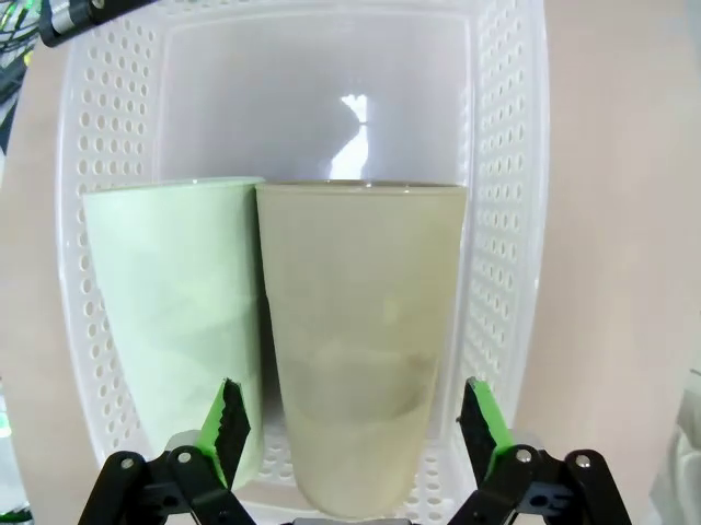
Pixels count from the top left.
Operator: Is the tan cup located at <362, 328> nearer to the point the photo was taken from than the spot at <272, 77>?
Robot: Yep
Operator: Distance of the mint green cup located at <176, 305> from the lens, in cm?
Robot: 14.7 cm
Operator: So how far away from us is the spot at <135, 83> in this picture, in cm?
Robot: 18.8 cm
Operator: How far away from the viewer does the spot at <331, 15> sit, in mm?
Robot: 221 mm
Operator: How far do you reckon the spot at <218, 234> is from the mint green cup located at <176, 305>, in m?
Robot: 0.033 m
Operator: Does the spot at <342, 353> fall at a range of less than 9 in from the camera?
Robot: Yep
